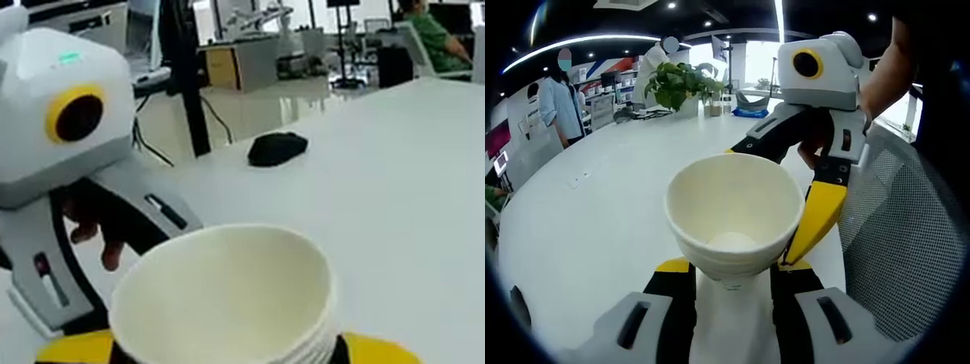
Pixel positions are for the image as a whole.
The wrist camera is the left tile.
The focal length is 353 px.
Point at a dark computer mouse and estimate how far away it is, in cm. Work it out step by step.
Pixel: (277, 148)
Opposite edges: (250, 148), (306, 148)
Size in pixels = 306 − 250 = 56 px
Actual size ≈ 8.8 cm
Distance from the camera = focal length × actual size ÷ size in pixels = 353 × 8.8 ÷ 56 = 55.5 cm
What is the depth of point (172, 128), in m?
3.608
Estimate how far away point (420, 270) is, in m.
0.259
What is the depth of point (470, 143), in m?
0.478
